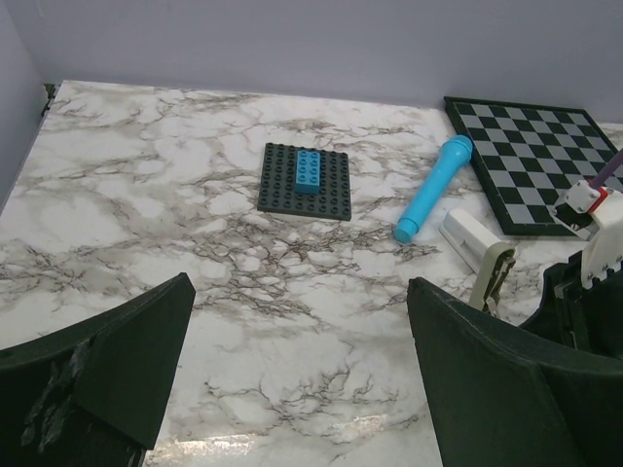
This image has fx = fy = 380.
Which way to the dark studded baseplate at 277,197 from the tool tip, left or right? Tell me briefly.
=> Confirmed: left.
Camera distance of the blue brick at 308,160? Tell me briefly.
=> Close to 539 millimetres.
